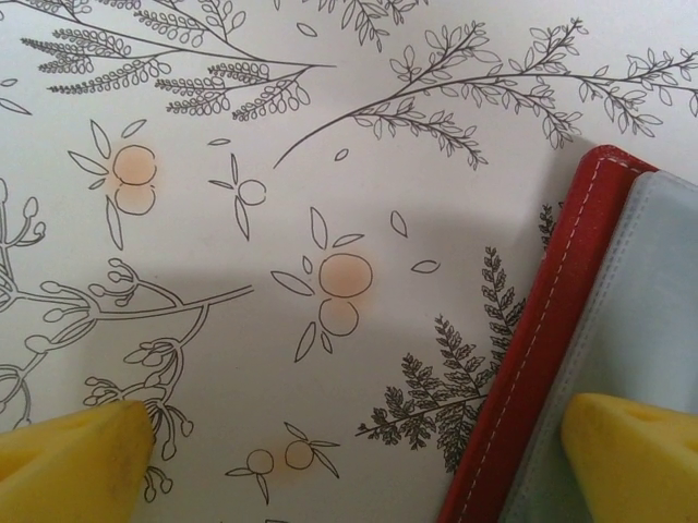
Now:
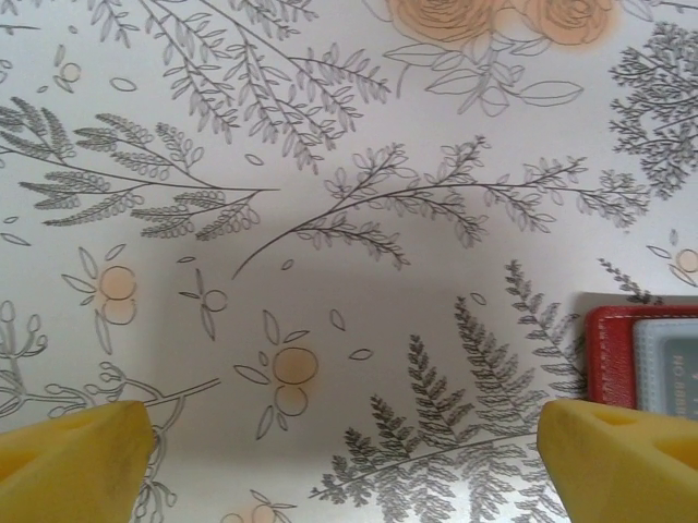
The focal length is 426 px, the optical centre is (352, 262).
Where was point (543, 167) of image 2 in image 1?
[650, 59]
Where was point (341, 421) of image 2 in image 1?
[399, 345]
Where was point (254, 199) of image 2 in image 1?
[305, 76]
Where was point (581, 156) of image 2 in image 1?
[696, 49]
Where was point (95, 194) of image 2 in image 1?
[113, 58]
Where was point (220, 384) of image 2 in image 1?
[254, 292]
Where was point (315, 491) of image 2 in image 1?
[364, 429]
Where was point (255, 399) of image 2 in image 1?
[295, 313]
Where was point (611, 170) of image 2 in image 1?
out of view
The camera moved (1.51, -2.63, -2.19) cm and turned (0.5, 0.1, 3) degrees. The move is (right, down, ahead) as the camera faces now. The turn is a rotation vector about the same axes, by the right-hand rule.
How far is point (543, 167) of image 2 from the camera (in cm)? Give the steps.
In image 1: (650, 59)
Lens distortion: small
Without the rotation = (650, 59) rotated by (-0.5, -0.1, -3) degrees = (637, 49)
Parallax in y = 49 − 167 = -118 px
Pixels from centre = 49 − 262 = -213 px
Depth = (focal length × move down − pixels from centre × move ahead) / parallax = (426 × (-2.63) − (-213) × (-2.19)) / (-118) = (-1120.38 − 466.47) / (-118) = -1586.85 / (-118) = 13.4 cm
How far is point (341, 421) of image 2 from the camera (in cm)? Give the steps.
In image 1: (399, 345)
Lens distortion: small
Without the rotation = (399, 345) rotated by (-0.5, -0.1, -3) degrees = (403, 346)
Parallax in y = 346 − 421 = -75 px
Pixels from centre = 346 − 262 = 84 px
Depth = (focal length × move down − pixels from centre × move ahead) / parallax = (426 × (-2.63) − 84 × (-2.19)) / (-75) = (-1120.38 − (-183.96)) / (-75) = -936.42 / (-75) = 12.5 cm
